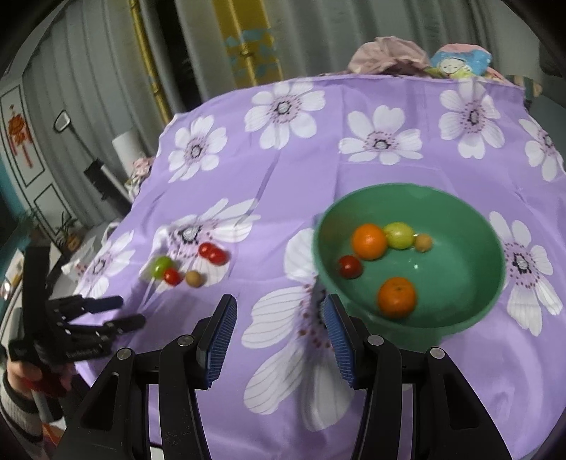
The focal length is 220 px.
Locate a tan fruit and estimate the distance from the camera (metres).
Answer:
(423, 242), 0.233 metres

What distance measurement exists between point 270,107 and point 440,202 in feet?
1.728

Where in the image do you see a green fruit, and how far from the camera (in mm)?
[399,234], 241 mm

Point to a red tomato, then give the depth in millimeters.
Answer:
(350, 266), 232 millimeters

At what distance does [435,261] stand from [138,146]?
137.9cm

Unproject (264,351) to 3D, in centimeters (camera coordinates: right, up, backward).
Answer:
(-1.7, -10.7, -19.4)

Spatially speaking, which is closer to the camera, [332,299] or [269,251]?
[332,299]

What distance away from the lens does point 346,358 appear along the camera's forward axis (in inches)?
2.87

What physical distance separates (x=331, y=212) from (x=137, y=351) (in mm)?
293

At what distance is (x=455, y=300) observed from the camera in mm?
177

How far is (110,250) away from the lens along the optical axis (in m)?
0.421

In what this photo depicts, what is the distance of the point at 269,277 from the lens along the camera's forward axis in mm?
263

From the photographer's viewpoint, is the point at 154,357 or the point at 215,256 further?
the point at 215,256

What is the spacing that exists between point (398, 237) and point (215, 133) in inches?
23.73

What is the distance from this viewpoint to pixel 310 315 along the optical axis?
7.62 inches

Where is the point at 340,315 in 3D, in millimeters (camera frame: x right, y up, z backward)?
(27, -33, -93)

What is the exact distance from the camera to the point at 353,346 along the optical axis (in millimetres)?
72

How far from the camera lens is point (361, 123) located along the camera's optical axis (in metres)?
0.497

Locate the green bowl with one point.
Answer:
(470, 283)

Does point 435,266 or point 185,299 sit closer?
point 435,266

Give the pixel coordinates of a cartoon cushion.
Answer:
[456, 64]

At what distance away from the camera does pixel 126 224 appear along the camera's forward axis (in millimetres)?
498
